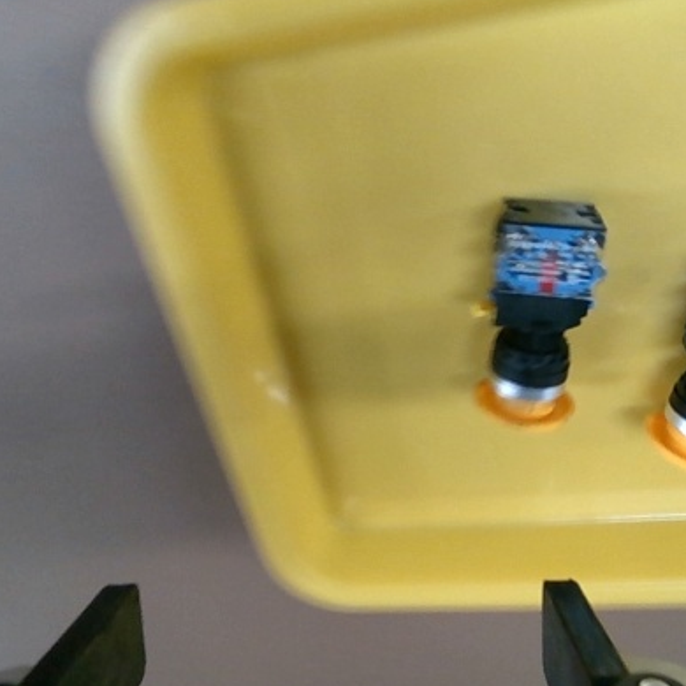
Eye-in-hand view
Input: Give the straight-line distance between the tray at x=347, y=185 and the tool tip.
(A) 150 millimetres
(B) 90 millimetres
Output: A
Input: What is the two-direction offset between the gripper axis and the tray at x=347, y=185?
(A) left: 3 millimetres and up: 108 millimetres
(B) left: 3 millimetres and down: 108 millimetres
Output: A
